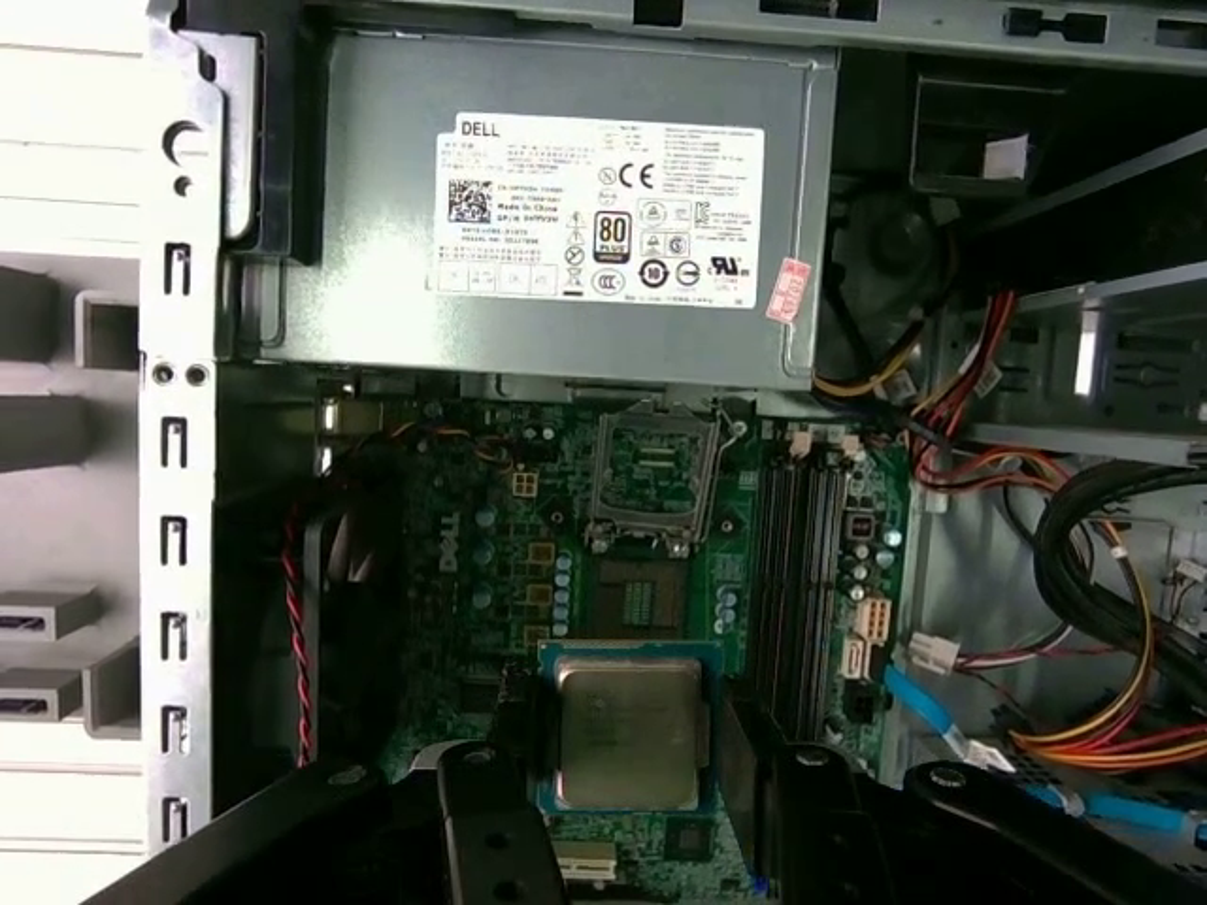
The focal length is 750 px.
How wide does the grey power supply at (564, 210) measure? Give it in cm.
It measures about 7.8 centimeters.
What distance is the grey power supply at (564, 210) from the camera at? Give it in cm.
About 17.7 centimeters from the camera.
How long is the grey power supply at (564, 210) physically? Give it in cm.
Around 11.8 centimeters, longest side.
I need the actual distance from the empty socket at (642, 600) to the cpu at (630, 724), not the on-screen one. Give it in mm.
roughly 175 millimeters
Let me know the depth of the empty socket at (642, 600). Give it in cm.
Somewhere near 33.1 centimeters.
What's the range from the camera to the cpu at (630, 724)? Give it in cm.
15.6 centimeters, roughly.
